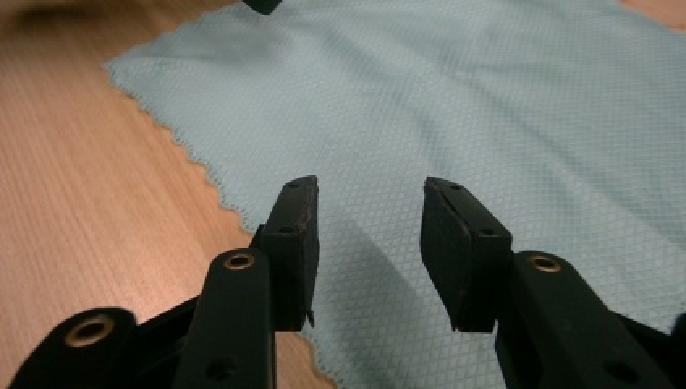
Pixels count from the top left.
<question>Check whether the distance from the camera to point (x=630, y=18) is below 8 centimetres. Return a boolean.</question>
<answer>false</answer>
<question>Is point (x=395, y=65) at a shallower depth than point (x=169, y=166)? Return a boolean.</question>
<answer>false</answer>
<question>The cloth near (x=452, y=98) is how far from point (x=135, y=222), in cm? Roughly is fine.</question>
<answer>roughly 15 centimetres</answer>
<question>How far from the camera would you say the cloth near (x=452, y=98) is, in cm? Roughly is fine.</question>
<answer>About 17 centimetres from the camera.</answer>
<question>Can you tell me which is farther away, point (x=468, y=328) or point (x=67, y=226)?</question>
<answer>Point (x=67, y=226) is deeper.</answer>
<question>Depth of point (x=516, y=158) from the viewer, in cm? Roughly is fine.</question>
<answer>Approximately 15 centimetres.</answer>
